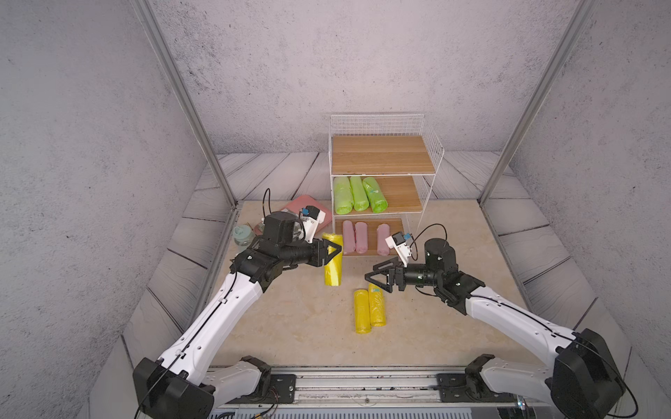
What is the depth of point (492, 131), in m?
1.01
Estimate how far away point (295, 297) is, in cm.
93.1
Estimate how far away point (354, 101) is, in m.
0.93
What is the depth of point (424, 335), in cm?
84.8
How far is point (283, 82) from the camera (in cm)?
87.9
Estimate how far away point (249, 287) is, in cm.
48.3
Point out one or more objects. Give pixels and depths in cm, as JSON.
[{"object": "bright green bag roll", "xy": [379, 204], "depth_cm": 83.8}, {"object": "green bag roll", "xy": [361, 203], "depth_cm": 83.9}, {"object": "yellow bag roll", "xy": [362, 310], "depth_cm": 85.6}, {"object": "aluminium base rail", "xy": [398, 389], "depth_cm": 75.8}]
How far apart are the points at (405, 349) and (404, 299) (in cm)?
16.3
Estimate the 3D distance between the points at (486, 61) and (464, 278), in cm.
69.6
